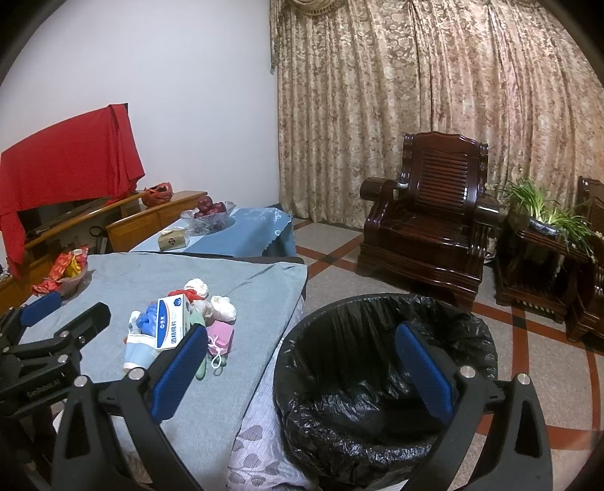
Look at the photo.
What is the distance between the camera and the point at column 152, row 175 (inches)? Answer: about 61.0 inches
What is the distance between the camera and the point at column 170, row 378 (inches)? Answer: about 2.8 inches
What is the distance between the camera and the point at column 162, row 258 (inches)? Answer: about 28.2 inches
What is the distance between the camera and the point at column 374, row 313 (inches)? Answer: about 17.1 inches
What is the distance between the camera and the point at column 238, row 150 (inches)? Answer: about 86.3 inches
What is the distance between the camera and the point at column 127, row 283 (inches)? Answer: about 23.0 inches
Guess how far the point at column 140, row 184 is from the lens. [inches] Answer: about 58.7 inches
How long would a straight line from the point at column 152, row 175 to the point at column 374, row 313 be (inches)? Answer: about 76.8 inches
